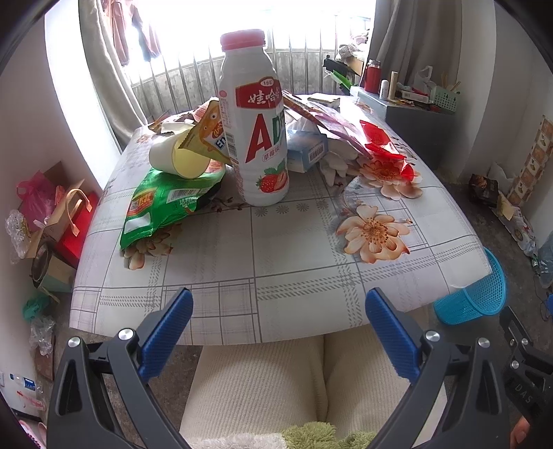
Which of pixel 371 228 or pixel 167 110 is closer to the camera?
pixel 371 228

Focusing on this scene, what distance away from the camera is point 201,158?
10.78 inches

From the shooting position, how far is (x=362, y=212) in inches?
9.57

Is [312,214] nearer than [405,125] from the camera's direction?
Yes

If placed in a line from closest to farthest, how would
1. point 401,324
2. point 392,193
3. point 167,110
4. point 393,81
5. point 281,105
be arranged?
point 401,324 < point 281,105 < point 392,193 < point 393,81 < point 167,110

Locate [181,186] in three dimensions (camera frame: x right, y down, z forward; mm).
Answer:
(-121, -50, 252)

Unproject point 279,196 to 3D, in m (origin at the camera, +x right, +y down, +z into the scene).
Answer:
(0.004, -0.033, 0.253)

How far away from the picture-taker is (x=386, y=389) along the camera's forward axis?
0.135 metres

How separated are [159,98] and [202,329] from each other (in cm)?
231.3

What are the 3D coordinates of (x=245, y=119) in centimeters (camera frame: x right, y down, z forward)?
(-2.7, -9.4, 17.3)

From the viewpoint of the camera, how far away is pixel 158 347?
0.216 feet

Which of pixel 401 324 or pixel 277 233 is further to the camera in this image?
pixel 277 233

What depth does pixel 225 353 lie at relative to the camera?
0.566ft

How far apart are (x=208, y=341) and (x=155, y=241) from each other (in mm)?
142

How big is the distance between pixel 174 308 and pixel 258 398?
130 millimetres

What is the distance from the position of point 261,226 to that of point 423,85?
1.286m

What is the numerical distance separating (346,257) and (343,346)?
3.85 inches

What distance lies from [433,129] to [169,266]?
4.141ft

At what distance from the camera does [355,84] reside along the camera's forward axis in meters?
1.117

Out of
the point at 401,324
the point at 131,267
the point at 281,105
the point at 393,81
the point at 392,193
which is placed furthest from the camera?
the point at 393,81

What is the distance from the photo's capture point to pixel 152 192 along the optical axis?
0.835ft

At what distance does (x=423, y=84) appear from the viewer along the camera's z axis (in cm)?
78.8

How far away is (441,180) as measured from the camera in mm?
996
